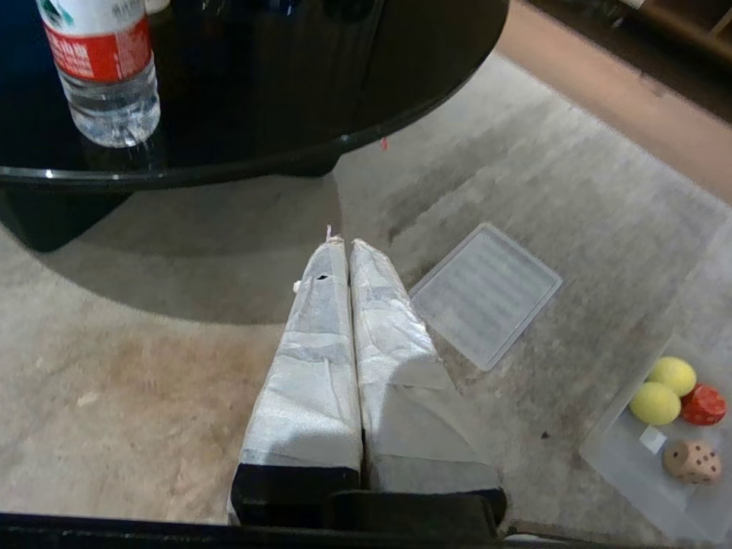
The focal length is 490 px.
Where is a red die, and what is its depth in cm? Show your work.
Location: (704, 402)
Edge pixels: (702, 425), (704, 385)
Size in pixels = sqrt((704 - 702)^2 + (425 - 385)^2) = 40 px
Physical size: about 6.2 cm
Depth = focal length * physical size / size in pixels = 490 * 6.2 / 40 = 76.0 cm
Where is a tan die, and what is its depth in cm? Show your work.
Location: (690, 460)
Edge pixels: (691, 441), (691, 483)
Size in pixels = 483 - 441 = 42 px
Physical size: about 6.1 cm
Depth = focal length * physical size / size in pixels = 490 * 6.1 / 42 = 71.2 cm
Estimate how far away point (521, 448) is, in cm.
74.5
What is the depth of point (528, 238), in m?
0.970
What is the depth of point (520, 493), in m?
0.713
